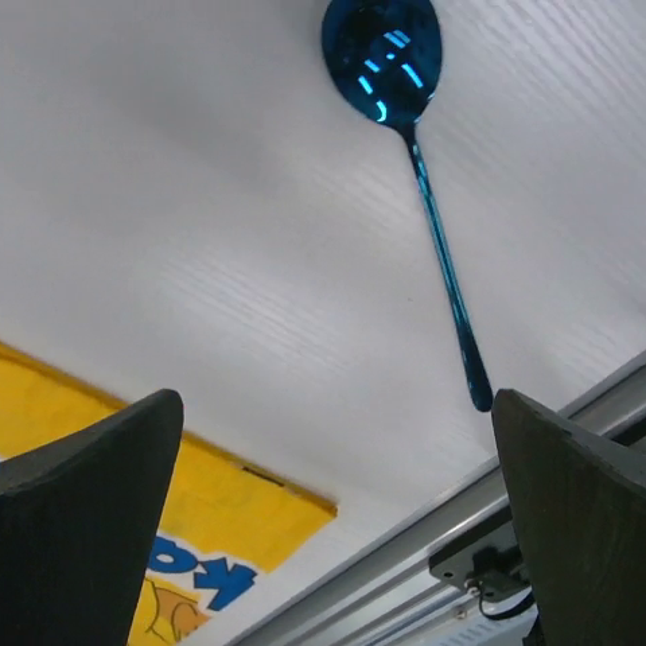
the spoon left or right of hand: right
